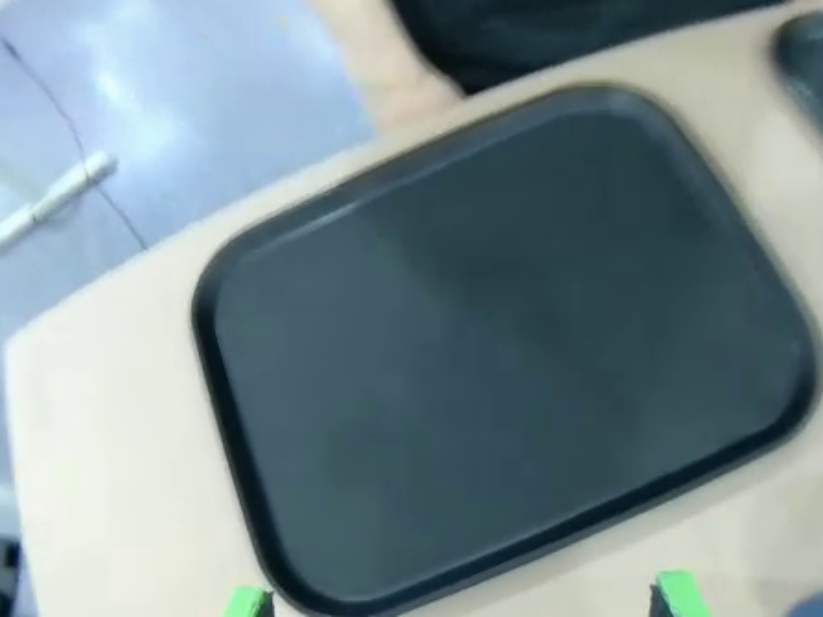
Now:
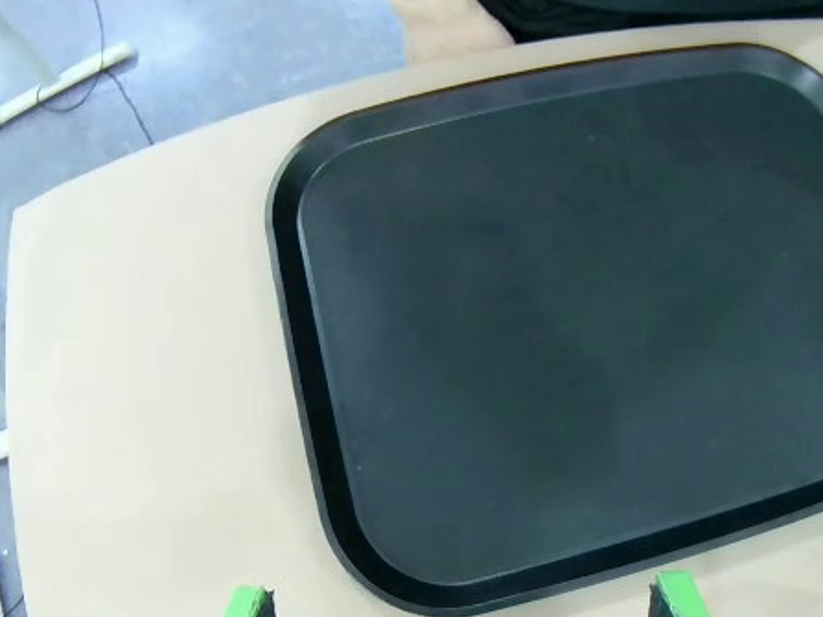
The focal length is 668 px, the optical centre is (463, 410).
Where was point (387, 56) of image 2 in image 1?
[347, 127]
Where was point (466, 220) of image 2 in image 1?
[346, 298]
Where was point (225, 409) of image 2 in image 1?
[182, 480]
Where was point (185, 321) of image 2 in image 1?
[145, 414]
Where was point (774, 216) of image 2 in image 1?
[611, 239]
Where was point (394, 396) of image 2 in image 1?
[304, 451]
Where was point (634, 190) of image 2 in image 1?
[482, 245]
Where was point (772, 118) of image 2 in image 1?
[607, 149]
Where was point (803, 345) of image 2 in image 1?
[647, 349]
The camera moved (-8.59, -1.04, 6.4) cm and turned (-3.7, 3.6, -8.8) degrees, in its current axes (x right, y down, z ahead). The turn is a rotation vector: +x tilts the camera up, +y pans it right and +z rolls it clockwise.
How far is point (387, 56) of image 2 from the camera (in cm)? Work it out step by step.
In image 1: (347, 127)
Lens distortion: too large to triangulate
Depth by eye ≈ 141.2 cm
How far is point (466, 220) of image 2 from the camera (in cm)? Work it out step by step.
In image 1: (346, 298)
Lens distortion: small
With the camera's turn undone = (346, 298) rotated by (3.7, -3.6, 8.8) degrees = (323, 231)
Shift in x = 323 - 466 = -143 px
Pixels from centre = 323 - 463 = -140 px
Depth = (focal length × move right - pixels from centre × move ahead) / shift = (668 × (-8.59) - (-140) × 6.4) / (-143) = (-5738.12 - (-896)) / (-143) = -4842.12 / (-143) = 33.9 cm
